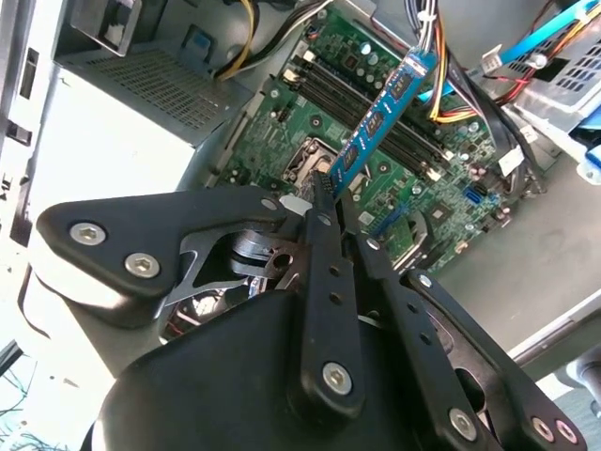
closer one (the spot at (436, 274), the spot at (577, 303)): spot at (577, 303)
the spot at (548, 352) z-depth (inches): 9
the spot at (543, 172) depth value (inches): 13
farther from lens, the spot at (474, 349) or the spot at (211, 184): spot at (211, 184)
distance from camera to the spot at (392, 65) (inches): 12
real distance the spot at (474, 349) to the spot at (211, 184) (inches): 13
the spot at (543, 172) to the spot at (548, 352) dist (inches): 7
